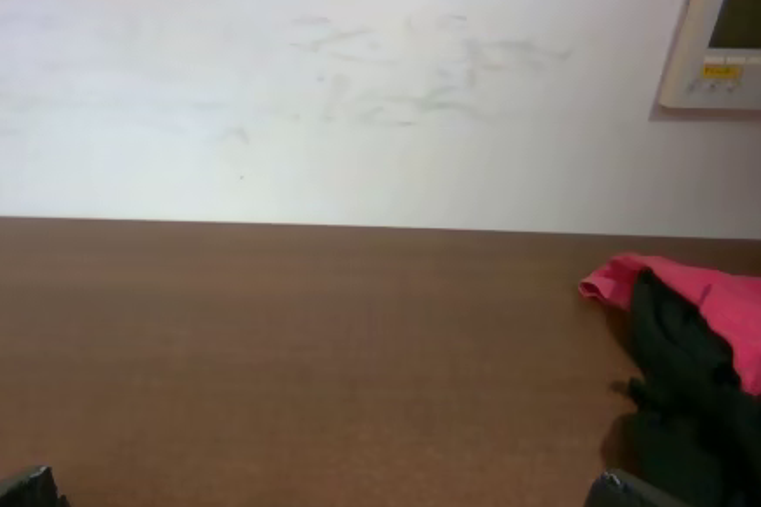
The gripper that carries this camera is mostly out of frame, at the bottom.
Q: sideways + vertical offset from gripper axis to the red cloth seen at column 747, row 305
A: To line the gripper up with the red cloth seen at column 747, row 305 in its own frame, it should move 30.0 cm right and 10.4 cm down.
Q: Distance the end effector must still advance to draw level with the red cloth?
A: Projected onto the approach axis, the distance from the fingertips to the red cloth comes to 28.7 cm.
